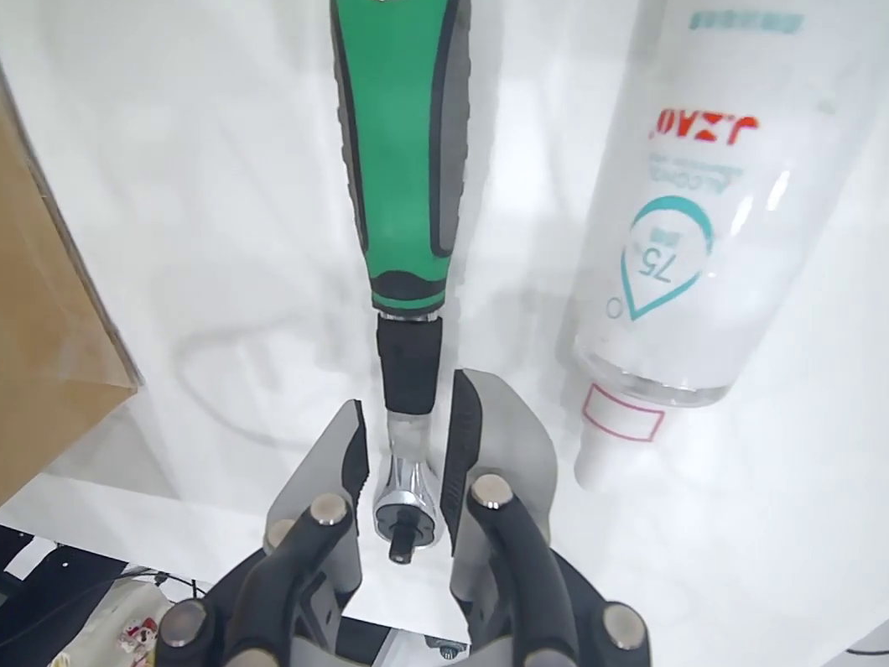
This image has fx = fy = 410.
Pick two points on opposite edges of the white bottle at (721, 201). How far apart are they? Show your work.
Physical span ≈ 4.9 cm
Endpoints: (606, 159), (816, 236)
Span in the image = √((816 − 606)² + (236 − 159)²) = 224 px
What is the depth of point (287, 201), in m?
0.124
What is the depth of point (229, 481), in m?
0.218
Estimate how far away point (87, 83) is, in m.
0.115
